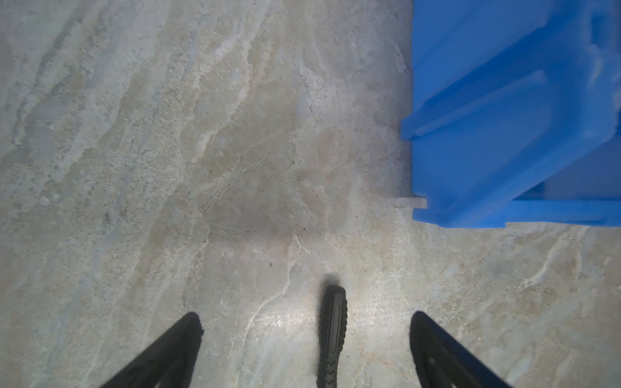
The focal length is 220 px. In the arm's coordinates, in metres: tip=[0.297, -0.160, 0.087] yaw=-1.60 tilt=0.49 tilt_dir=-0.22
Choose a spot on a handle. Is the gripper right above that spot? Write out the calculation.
Handle: pixel (332, 332)
Spot straight below the gripper: (294, 267)
Gap right in the image: about 0.028 m
Gap up in the image: about -0.042 m
Image right, in the arm's axes = (cos(yaw), sin(yaw)) = (cos(-1.60), sin(-1.60)) = (-0.029, -1.000)
Image up, in the arm's axes = (-sin(yaw), cos(yaw)) = (1.000, -0.029)
Move = gap right * image right + gap up * image up = 0.028 * (-0.029, -1.000) + (-0.042) * (1.000, -0.029) = (-0.043, -0.027) m
New position = tip + move = (0.297, -0.160) + (-0.043, -0.027) = (0.254, -0.187) m
Length of the move = sqrt((-0.043)^2 + (-0.027)^2) = 0.051 m
Lined up (within 0.02 m)? 0.051 >= 0.02, so no
